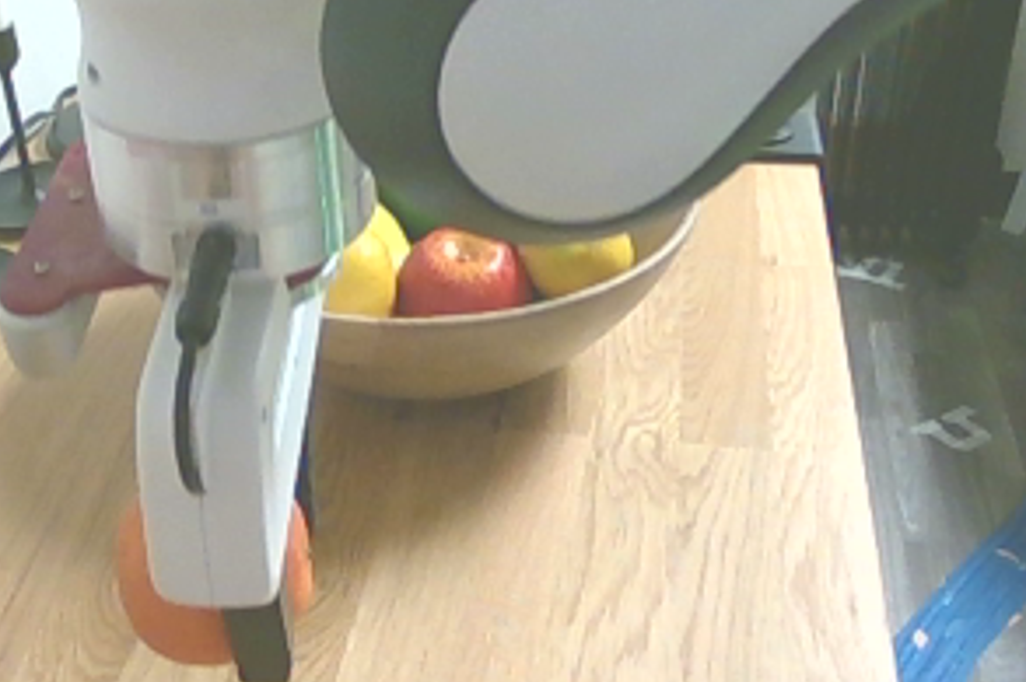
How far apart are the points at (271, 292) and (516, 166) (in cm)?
13.6
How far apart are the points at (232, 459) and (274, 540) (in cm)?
3.6
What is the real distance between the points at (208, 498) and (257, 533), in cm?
1.7
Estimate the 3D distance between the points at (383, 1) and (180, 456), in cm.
14.3
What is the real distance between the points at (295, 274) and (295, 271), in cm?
0.1
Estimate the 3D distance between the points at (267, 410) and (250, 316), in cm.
2.9
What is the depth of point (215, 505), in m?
0.380
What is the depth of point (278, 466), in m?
0.406
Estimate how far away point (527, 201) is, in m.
0.295
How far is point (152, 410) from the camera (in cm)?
37.4
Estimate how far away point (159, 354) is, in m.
0.382
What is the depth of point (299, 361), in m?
0.455
